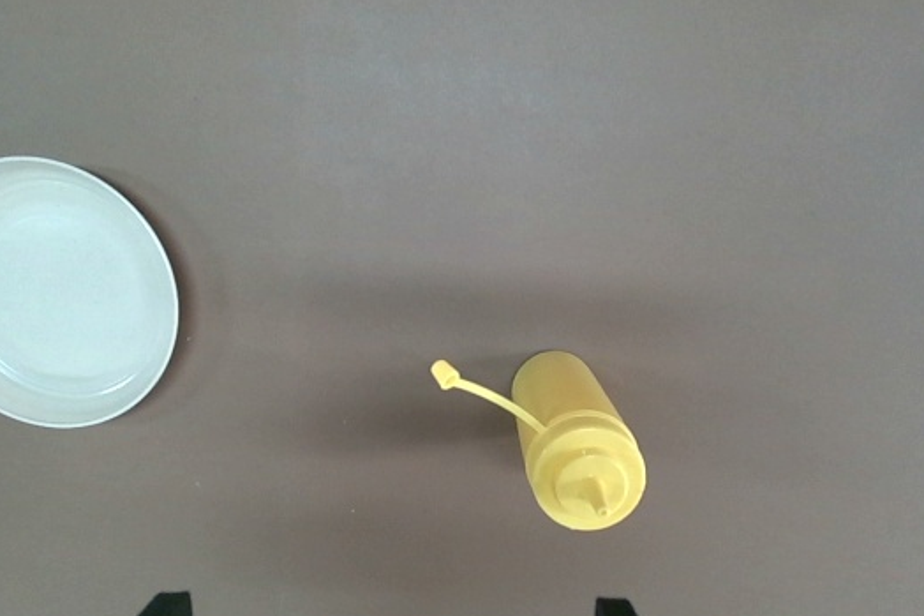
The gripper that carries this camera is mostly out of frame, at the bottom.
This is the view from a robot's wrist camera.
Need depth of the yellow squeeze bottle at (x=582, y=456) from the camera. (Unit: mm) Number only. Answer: 358
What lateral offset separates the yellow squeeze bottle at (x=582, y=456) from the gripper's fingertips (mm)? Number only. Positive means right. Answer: 85
